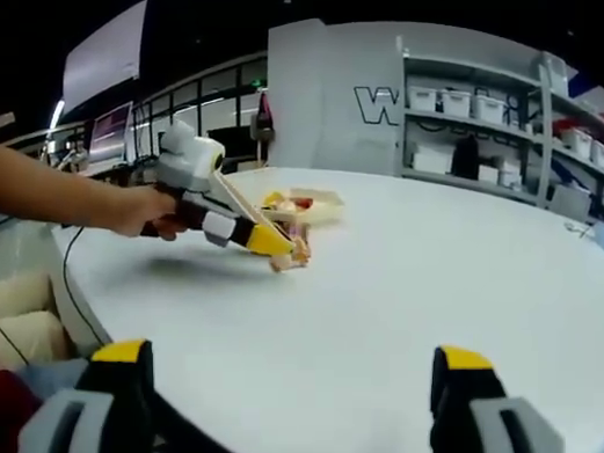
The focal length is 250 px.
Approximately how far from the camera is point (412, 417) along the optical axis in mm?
104

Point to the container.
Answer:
(313, 209)

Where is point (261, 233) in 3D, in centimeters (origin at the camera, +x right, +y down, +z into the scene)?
(-4.2, 0.7, 25.2)

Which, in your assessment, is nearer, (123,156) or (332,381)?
(332,381)

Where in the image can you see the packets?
(297,253)

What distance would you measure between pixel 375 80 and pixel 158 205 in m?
2.70

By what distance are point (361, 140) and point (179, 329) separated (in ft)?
8.68

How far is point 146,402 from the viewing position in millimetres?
57

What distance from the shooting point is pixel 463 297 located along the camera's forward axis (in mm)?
220

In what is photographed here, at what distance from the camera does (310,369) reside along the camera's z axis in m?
0.15

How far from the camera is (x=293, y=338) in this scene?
179mm

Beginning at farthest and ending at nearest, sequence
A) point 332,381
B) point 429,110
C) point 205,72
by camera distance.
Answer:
1. point 205,72
2. point 429,110
3. point 332,381

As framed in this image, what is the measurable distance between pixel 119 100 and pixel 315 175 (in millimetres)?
901

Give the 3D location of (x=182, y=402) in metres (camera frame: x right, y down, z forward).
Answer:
(-0.074, 0.112, 0.111)

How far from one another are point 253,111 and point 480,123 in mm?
2927

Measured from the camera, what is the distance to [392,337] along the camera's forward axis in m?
0.18

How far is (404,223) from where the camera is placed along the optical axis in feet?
1.50

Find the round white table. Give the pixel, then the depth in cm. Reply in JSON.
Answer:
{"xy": [429, 280], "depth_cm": 25.7}

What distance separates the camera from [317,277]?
10.64 inches

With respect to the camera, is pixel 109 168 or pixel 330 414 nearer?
pixel 330 414
